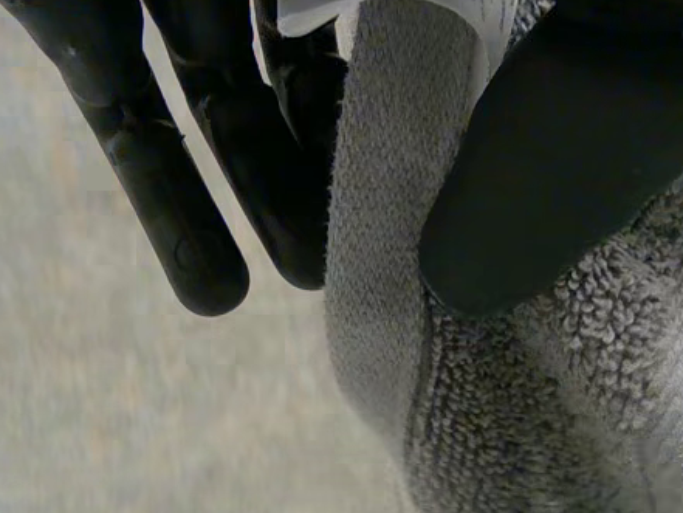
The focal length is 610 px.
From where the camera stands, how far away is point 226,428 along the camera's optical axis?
0.64m

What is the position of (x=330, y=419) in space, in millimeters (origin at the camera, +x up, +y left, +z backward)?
(-178, 11, -655)

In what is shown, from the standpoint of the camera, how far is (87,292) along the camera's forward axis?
61.9cm

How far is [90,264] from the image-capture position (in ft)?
2.04

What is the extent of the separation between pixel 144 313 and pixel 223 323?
78 millimetres

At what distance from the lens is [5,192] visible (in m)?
0.61

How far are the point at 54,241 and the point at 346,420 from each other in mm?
348

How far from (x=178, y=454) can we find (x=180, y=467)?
0.01 meters

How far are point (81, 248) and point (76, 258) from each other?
1.0 cm

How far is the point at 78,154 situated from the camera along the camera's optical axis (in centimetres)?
62.2

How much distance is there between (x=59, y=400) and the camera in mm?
611

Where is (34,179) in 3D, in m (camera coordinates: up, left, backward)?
(0.074, 0.296, -0.615)

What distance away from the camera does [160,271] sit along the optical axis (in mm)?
632

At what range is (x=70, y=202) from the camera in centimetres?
61.9

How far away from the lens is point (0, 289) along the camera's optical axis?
60.6 cm

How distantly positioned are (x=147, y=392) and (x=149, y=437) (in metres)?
0.05

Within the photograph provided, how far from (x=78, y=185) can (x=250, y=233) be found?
172mm

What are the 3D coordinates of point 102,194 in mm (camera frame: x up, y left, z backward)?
(60, 235, -624)
